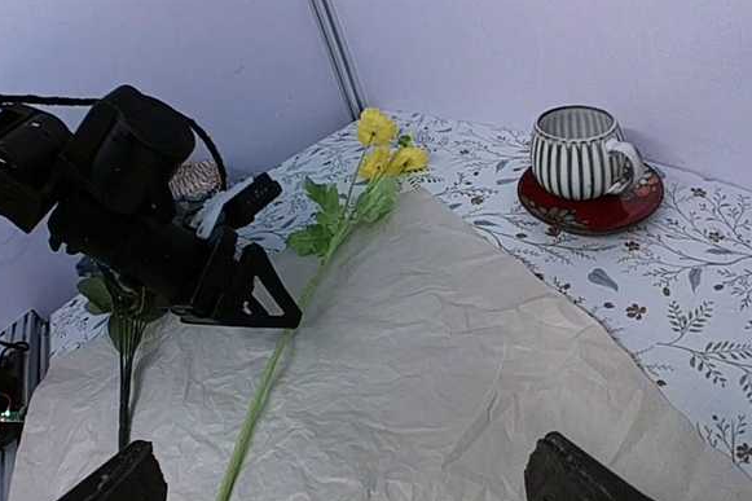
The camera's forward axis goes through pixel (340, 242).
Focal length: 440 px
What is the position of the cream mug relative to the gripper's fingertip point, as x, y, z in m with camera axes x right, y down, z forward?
(0.219, -0.133, 0.265)

